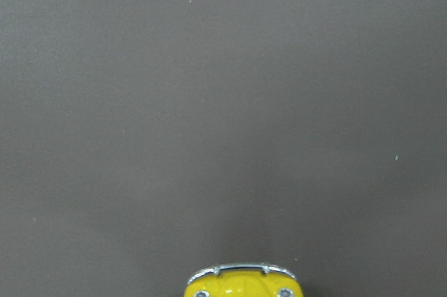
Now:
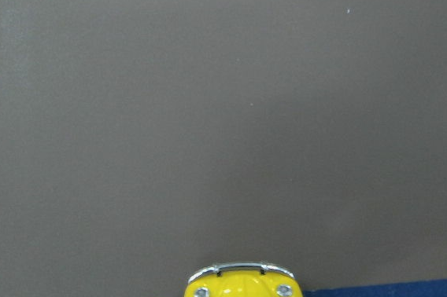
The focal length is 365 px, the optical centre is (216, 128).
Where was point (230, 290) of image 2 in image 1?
moved
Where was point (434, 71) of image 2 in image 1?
out of view
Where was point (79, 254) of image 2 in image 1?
out of view
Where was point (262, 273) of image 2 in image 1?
moved
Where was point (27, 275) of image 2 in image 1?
out of view
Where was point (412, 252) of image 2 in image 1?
out of view
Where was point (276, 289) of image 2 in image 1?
moved
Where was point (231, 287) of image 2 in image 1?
moved
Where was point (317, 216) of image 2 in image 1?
out of view
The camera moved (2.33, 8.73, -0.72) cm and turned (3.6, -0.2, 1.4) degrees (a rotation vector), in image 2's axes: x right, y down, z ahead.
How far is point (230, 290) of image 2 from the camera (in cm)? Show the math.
In image 1: it moved, so can't triangulate
Depth by eye ~ 13.8 cm
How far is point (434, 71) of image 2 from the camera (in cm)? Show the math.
In image 1: out of view, so can't triangulate
Depth by eye ~ 18.7 cm
